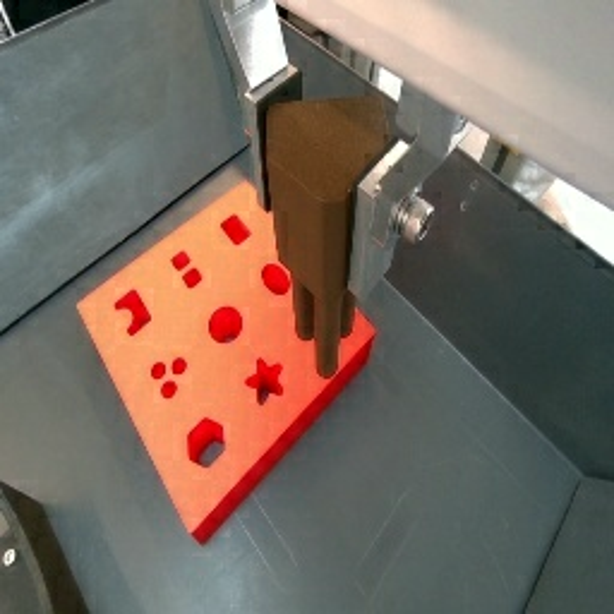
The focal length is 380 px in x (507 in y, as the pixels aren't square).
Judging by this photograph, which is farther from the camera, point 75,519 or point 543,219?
point 75,519

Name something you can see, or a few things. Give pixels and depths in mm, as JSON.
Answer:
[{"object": "red board", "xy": [193, 336], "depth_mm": 386}]

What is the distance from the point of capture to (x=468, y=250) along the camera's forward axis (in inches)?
15.39

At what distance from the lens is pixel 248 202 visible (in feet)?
1.532

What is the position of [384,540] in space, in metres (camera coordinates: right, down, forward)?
(0.081, 0.167, 0.354)

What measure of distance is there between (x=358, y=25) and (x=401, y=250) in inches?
15.12

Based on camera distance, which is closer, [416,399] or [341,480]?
[341,480]

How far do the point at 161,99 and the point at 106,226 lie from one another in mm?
154

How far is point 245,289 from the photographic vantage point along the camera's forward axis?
41.2cm

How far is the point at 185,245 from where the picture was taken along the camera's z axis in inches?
17.14

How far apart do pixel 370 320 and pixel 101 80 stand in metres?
0.416

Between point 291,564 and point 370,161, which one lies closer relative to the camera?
point 370,161

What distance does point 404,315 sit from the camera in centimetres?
46.2

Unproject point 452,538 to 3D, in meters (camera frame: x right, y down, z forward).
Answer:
(0.145, 0.167, 0.355)

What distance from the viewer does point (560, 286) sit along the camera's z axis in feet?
1.106

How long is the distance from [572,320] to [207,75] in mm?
513

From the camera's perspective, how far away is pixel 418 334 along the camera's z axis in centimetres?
45.0

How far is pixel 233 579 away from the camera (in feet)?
1.107
